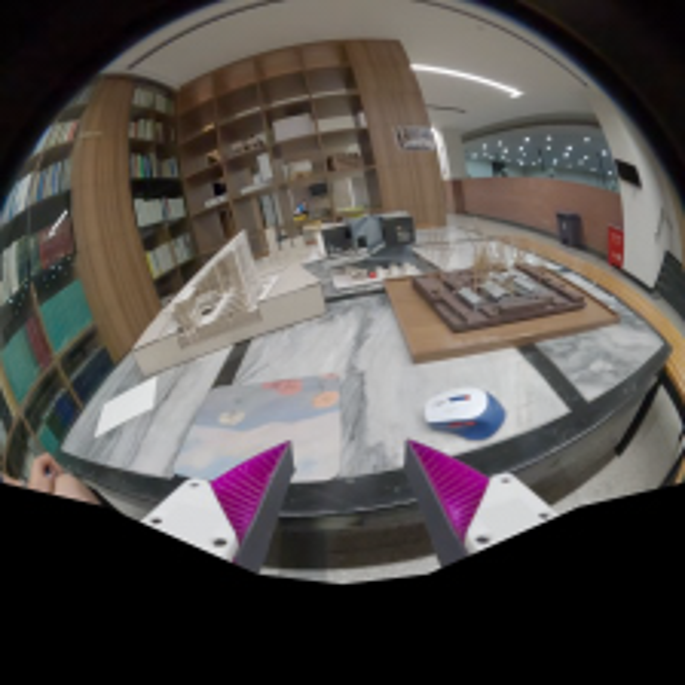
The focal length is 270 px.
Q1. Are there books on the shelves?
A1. Yes, there are books on the shelves at the left.

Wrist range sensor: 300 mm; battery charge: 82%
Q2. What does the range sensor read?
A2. The wrist range sensor reads 300 mm.

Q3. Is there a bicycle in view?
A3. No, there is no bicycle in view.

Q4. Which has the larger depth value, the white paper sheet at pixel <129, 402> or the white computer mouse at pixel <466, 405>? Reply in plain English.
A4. The farther one is the white paper sheet.

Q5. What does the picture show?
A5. A gripper faces a marble-patterned table holding a computer mouse, a mat and architectural models, with tall bookshelves behind.

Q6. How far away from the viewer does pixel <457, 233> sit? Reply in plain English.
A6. Pixel <457, 233> sits about 58.6 inches away.

